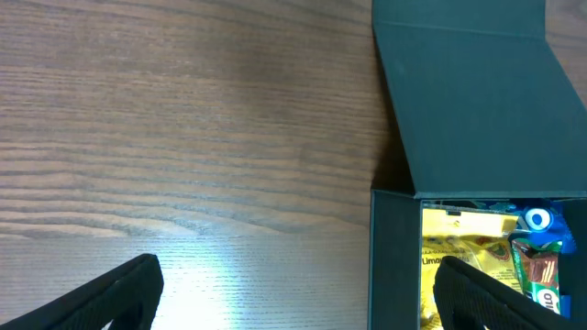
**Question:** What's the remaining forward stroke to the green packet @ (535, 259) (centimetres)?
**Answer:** About 10.9 centimetres

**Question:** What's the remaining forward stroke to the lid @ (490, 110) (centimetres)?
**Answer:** About 18.5 centimetres

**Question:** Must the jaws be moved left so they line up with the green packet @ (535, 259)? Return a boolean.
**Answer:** False

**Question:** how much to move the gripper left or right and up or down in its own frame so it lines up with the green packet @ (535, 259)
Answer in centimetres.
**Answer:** Right: 19.3 centimetres, down: 10.0 centimetres

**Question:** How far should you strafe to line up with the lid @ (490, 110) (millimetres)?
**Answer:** Right: 172 millimetres

